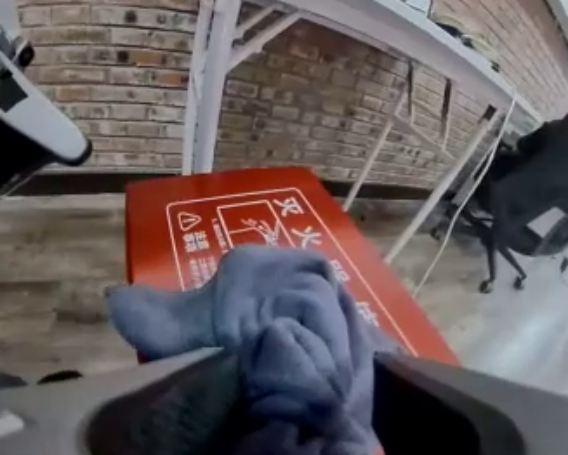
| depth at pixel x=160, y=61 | 68.6 cm. |
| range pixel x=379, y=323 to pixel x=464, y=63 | 44.2 cm. |
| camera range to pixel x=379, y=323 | 16.7 cm. |
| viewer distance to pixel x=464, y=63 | 33.2 cm. |
